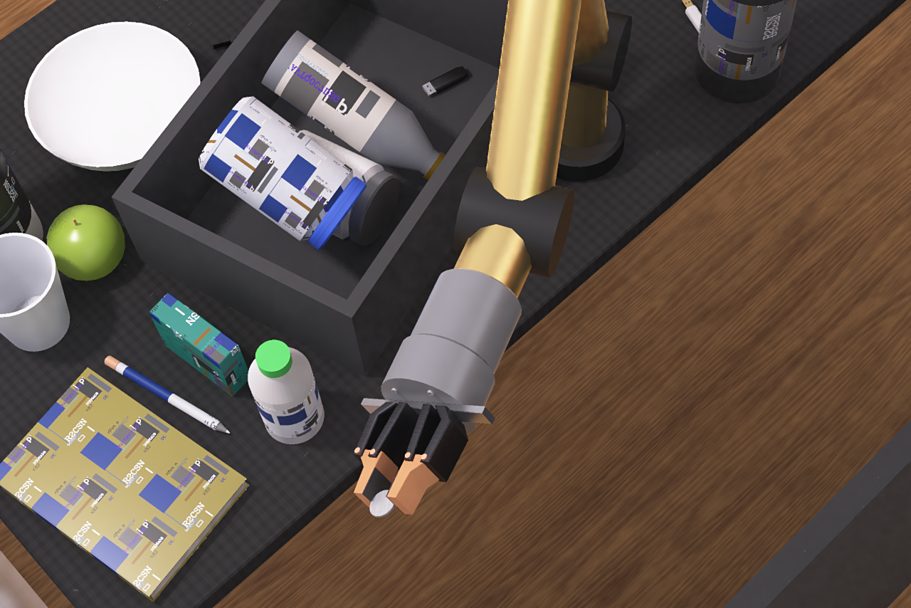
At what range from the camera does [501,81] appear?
1.17m

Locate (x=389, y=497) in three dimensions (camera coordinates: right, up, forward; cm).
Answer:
(-4.6, -13.5, 107.6)

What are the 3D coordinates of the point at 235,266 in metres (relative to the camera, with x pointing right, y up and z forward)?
(-0.198, 0.034, 1.389)

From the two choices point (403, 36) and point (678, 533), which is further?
point (678, 533)

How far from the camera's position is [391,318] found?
143.7 centimetres

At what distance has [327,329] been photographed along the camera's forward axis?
1396 mm

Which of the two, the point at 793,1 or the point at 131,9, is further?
the point at 131,9

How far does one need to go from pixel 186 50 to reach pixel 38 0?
3.732ft

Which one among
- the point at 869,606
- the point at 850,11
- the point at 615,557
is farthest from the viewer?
the point at 615,557

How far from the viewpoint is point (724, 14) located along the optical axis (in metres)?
1.46

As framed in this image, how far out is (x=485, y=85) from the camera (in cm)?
159.1

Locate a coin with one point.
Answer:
(381, 505)

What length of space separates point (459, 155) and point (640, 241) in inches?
37.07

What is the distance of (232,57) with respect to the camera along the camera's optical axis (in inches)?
58.22

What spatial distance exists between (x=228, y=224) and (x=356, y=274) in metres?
0.14

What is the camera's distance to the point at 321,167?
137.6 centimetres

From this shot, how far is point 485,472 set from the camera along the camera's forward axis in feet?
7.06

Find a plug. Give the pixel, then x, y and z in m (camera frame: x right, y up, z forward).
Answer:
(445,81), at (-0.010, 0.228, 1.585)

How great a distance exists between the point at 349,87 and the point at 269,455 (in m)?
0.35
